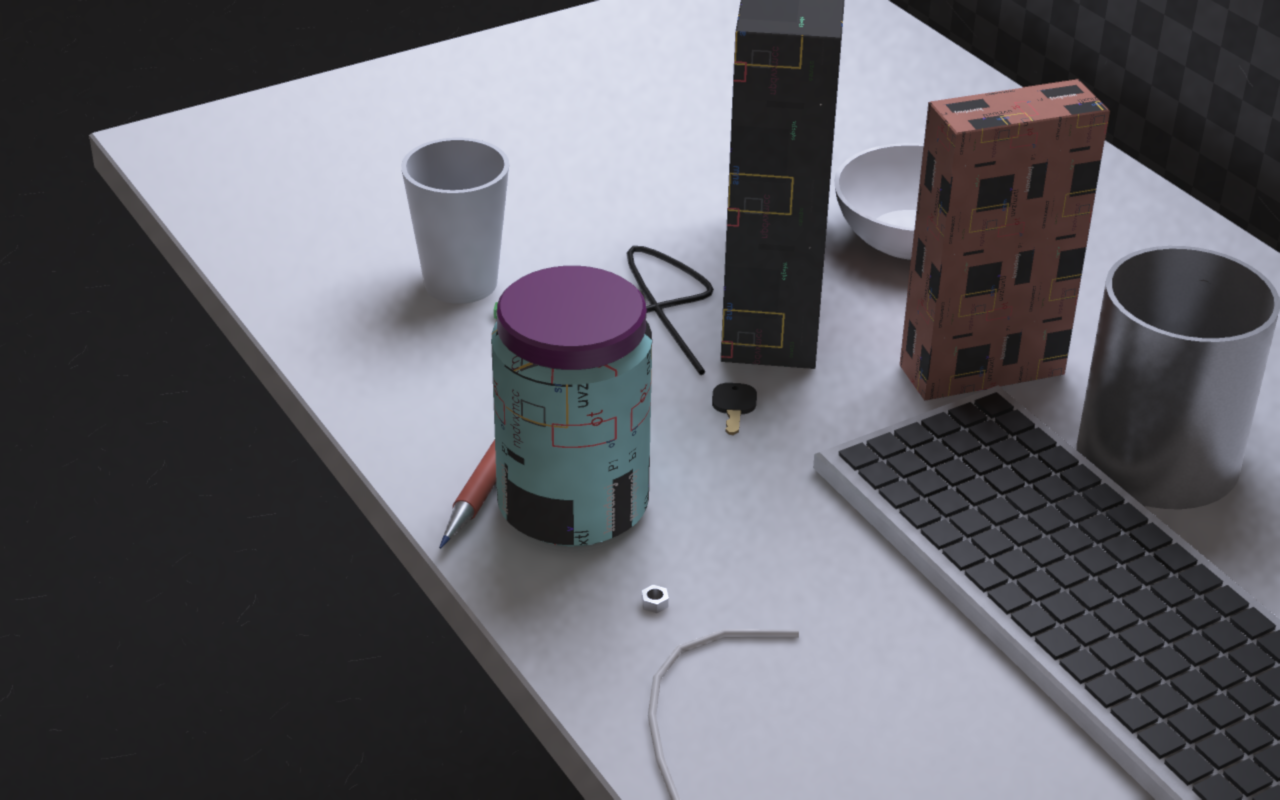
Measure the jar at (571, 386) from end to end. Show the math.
Physical size ~ 14.8 cm
Endpoints: (571, 265), (571, 545)
Apparent size = 545 - 265 = 280 px
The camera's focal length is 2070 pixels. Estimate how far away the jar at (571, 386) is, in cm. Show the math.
Distance = focal length * physical size / apparent size = 2070 * 14.8 / 280 = 109.4 cm
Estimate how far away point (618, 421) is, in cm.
106.0
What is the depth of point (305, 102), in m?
1.49
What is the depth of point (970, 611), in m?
1.06
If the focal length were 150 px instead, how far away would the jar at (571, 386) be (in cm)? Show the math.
Distance = focal length * physical size / apparent size = 150 * 14.8 / 280 = 7.9 cm
